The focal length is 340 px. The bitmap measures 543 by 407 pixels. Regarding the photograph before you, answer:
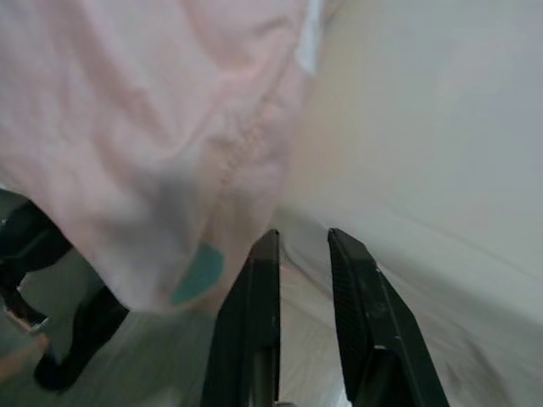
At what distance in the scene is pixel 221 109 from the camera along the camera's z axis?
156 millimetres

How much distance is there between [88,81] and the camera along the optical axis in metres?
0.158

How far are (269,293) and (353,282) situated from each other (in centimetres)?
2.0

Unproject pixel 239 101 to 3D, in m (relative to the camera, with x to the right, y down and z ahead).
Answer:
(-0.015, -0.046, 0.158)

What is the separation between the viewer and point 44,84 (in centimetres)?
16.0

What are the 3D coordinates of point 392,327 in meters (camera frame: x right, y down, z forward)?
(0.025, 0.026, 0.071)

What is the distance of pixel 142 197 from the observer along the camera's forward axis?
0.157 meters

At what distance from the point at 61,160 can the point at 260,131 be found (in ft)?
0.304

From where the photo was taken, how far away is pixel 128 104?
0.511 ft

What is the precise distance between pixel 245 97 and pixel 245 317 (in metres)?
0.113

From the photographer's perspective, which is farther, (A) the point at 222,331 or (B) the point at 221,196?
(B) the point at 221,196

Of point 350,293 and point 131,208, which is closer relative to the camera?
point 350,293

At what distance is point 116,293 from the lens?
16.2cm

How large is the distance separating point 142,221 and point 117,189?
1.8 centimetres

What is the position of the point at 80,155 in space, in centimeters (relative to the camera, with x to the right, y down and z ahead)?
(-8.9, -2.1, 15.8)

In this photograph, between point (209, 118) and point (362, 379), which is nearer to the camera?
point (362, 379)

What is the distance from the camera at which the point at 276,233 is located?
103mm

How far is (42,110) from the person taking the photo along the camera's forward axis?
0.526ft

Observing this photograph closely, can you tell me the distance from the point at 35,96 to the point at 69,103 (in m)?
0.017

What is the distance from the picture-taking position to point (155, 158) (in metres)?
0.153

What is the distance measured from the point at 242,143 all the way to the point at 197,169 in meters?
0.024
